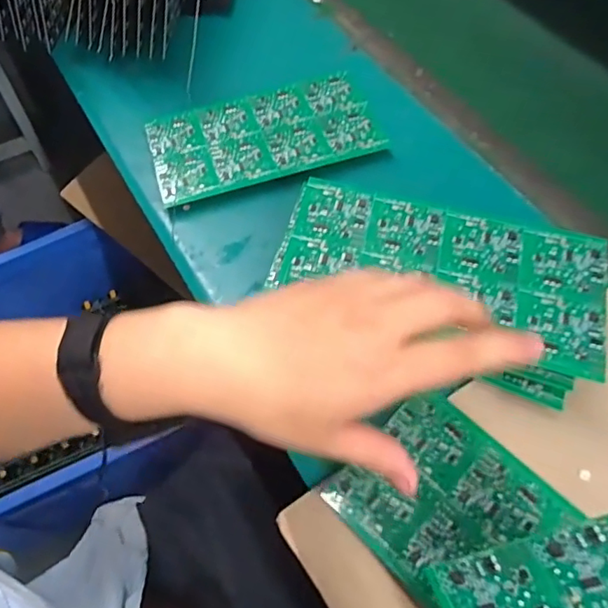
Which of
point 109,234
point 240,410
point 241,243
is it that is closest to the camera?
point 240,410

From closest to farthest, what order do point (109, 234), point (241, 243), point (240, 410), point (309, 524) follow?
point (240, 410), point (309, 524), point (241, 243), point (109, 234)

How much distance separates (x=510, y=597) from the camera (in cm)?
32.9

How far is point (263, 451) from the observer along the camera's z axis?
54.8cm

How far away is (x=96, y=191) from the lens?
35.18 inches

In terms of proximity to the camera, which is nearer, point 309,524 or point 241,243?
point 309,524

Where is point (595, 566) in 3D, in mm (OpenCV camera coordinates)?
(134, 124, 317)

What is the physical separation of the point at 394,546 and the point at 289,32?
516 millimetres

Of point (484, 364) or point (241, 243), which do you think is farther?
point (241, 243)

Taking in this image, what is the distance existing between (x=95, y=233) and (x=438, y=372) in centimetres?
79.2

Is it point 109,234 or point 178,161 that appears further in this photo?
point 109,234

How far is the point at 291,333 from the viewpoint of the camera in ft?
0.980

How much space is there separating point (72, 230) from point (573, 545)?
2.797 ft

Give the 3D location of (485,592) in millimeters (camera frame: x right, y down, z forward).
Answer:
(89, 148, 333)

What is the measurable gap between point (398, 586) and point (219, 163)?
0.362m

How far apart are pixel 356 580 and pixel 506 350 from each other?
0.638ft

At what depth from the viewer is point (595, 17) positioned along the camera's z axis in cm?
78.2

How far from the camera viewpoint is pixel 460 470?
1.362 feet

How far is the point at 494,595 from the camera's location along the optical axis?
0.331 metres

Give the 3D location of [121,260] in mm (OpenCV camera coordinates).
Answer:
(-343, -82, 960)

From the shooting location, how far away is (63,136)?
127.9 cm

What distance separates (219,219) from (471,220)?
0.215 metres

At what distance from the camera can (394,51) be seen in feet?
1.959
